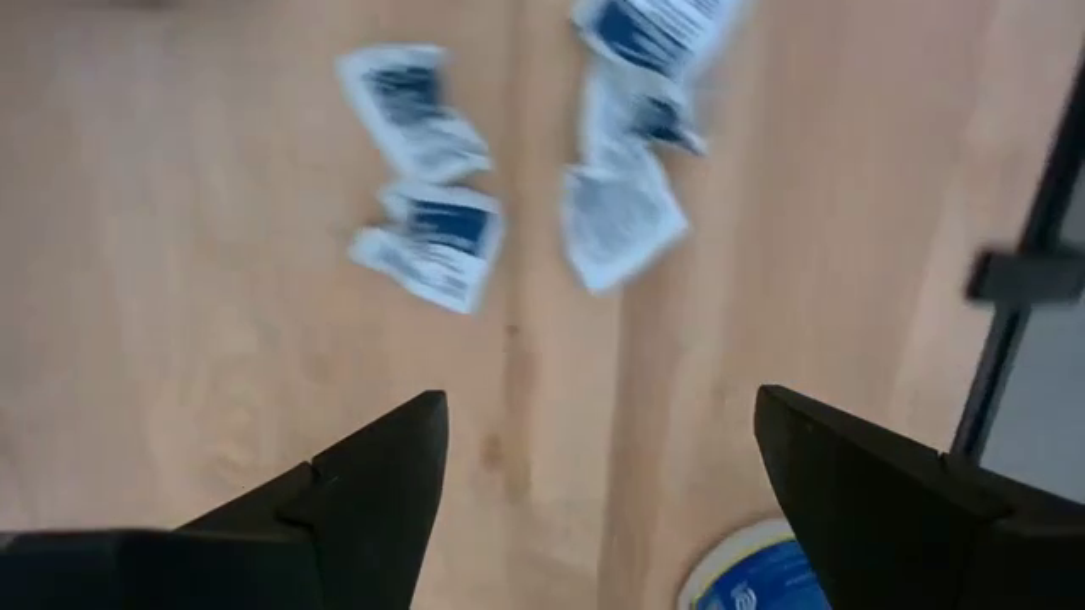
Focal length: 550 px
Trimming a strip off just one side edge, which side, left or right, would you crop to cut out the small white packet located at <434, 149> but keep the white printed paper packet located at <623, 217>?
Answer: Left.
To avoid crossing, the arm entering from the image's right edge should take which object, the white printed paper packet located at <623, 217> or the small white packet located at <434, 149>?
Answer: The white printed paper packet.
